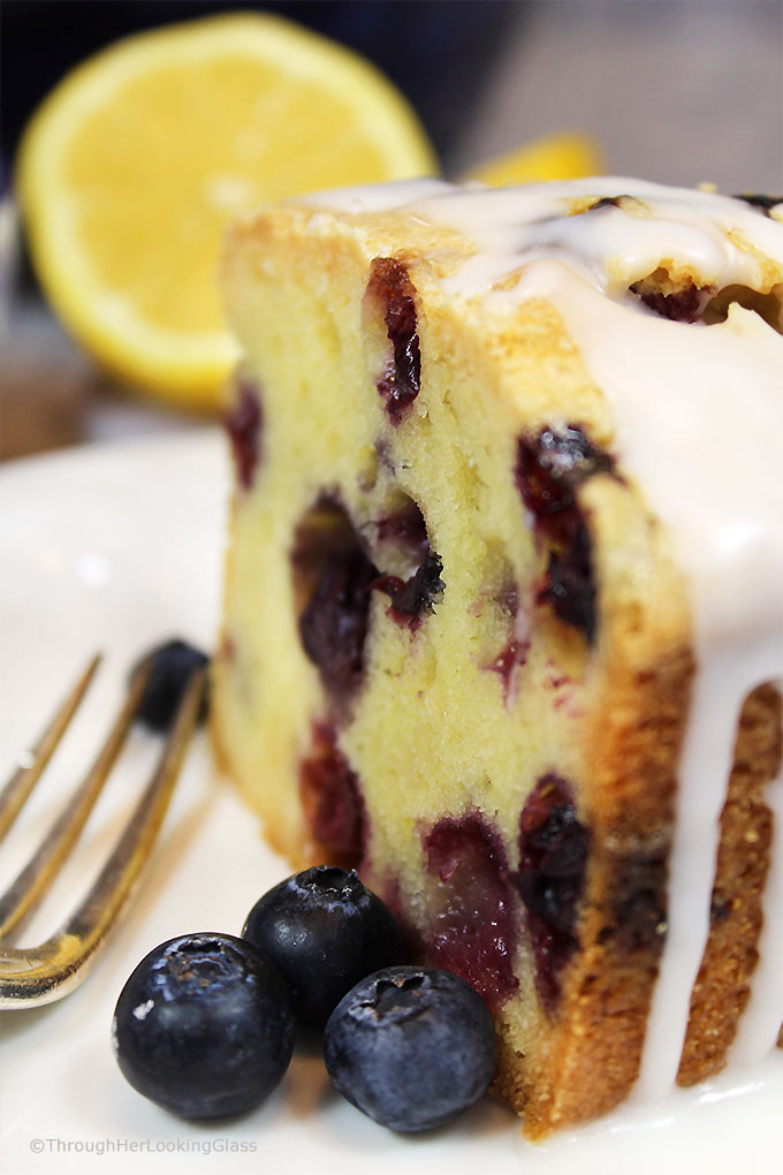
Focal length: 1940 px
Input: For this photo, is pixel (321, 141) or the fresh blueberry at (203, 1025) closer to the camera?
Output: fresh blueberry at (203, 1025)
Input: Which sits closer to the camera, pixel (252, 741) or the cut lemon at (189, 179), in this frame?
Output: pixel (252, 741)
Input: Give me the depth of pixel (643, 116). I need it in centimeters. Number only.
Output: 38.6
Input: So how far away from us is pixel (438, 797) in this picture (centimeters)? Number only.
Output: 17.3
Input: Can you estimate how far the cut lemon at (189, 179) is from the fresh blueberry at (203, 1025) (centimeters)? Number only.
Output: 17.2
